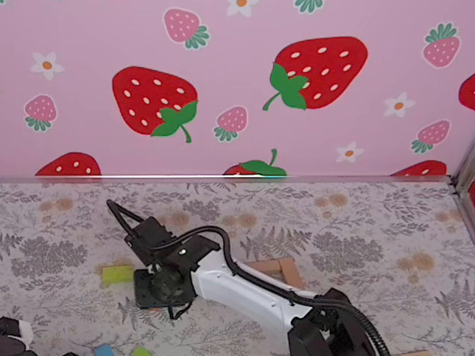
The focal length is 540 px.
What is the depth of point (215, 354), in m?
0.962
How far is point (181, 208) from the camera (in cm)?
118.8
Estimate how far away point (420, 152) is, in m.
1.219
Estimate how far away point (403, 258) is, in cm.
110.1
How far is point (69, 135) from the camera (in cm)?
117.5
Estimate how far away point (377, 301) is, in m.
1.035
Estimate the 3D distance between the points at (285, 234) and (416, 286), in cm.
27.4
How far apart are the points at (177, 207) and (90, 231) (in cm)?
19.8
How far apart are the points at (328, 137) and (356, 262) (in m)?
0.285
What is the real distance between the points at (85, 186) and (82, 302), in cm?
30.7
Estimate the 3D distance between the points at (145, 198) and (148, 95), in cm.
22.6
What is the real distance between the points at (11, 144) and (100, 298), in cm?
42.4
